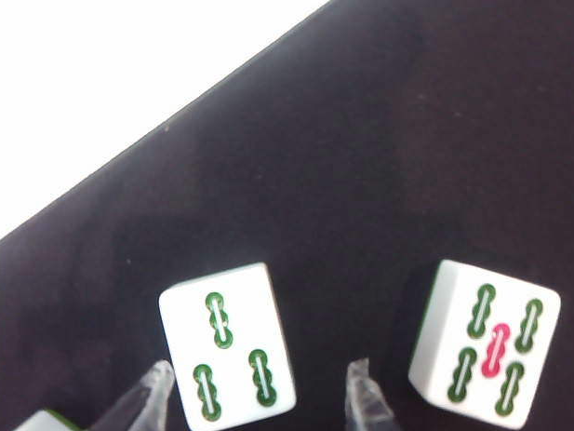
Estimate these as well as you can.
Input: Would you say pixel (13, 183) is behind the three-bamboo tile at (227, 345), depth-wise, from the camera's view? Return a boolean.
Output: true
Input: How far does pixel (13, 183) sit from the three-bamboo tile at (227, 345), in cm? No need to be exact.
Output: 10 cm
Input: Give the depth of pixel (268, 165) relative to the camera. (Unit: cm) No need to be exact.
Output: 15 cm
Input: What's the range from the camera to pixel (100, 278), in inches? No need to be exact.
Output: 6 in
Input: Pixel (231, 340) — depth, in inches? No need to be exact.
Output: 5 in
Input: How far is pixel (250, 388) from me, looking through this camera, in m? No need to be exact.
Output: 0.12 m
